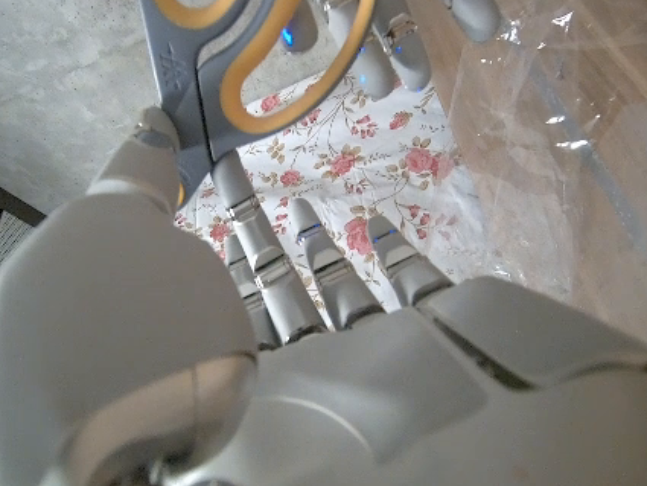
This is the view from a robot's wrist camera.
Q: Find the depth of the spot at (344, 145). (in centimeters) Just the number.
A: 83.4
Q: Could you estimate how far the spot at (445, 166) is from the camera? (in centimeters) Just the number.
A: 74.1
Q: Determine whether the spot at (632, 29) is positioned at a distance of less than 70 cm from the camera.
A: yes
